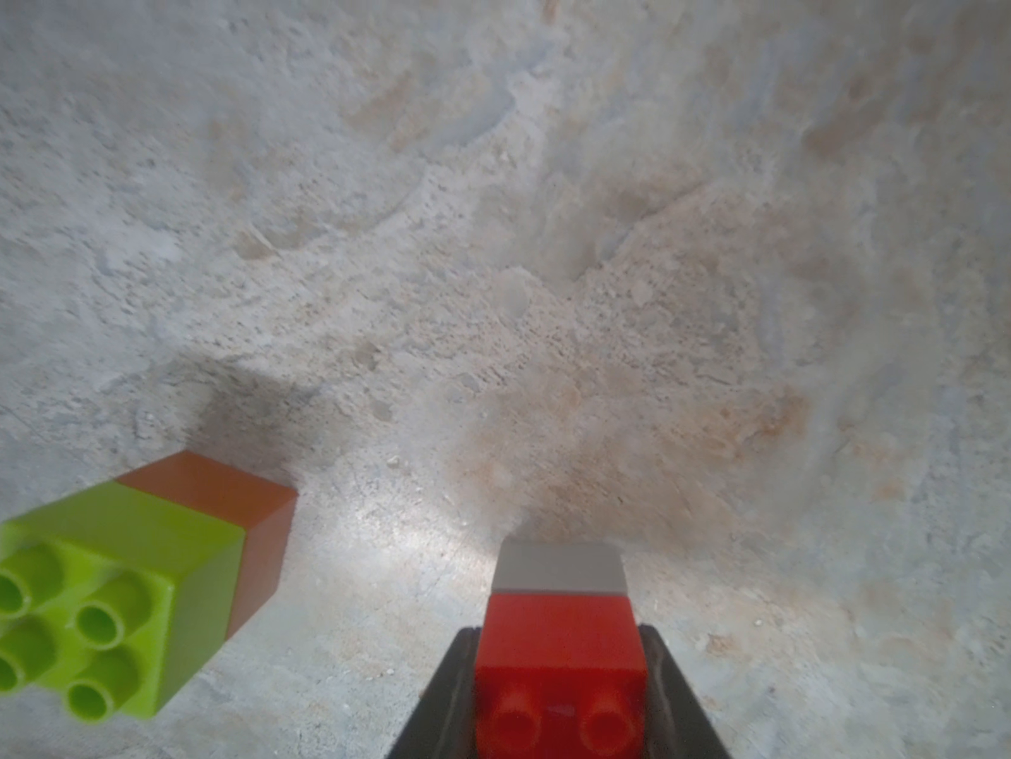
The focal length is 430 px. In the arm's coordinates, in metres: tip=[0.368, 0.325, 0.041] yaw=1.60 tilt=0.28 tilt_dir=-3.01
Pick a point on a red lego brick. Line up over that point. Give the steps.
Red lego brick: at (559, 656)
Spot straight below the gripper: (555, 645)
Gap right in the image ≈ 0.001 m
Gap up in the image ≈ 0.013 m, after correcting for the viewing angle (in raw pixels, the point is below the landing spot)
Image right, in the arm's axes = (cos(yaw), sin(yaw)) = (cos(1.60), sin(1.60)) = (-0.029, 1.000)
Image up, in the arm's axes = (-sin(yaw), cos(yaw)) = (-1.000, -0.029)
Move = gap right * image right + gap up * image up = 0.001 * (-0.029, 1.000) + 0.013 * (-1.000, -0.029) = (-0.013, 0.001) m
Goal = tip + move = (0.368, 0.325) + (-0.013, 0.001) = (0.355, 0.326) m
Length of the move = sqrt((-0.013)^2 + 0.001^2) = 0.013 m
Lined up already (within 0.02 m)? 0.013 < 0.02, so yes
